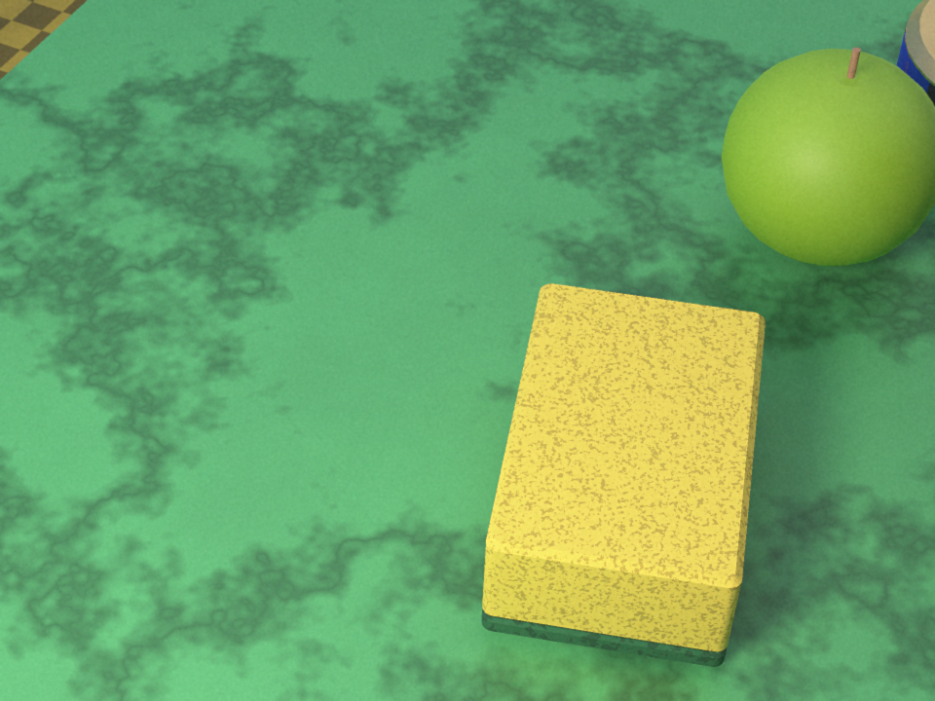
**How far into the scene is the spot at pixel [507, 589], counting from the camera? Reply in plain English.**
I'd estimate 49.2 centimeters.

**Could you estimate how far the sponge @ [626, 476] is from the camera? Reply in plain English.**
It's roughly 49.8 centimeters from the lens.

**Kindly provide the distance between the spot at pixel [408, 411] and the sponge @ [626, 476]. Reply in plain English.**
Around 9.1 centimeters, point to point.

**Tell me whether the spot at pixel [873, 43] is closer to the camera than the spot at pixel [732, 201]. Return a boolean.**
False

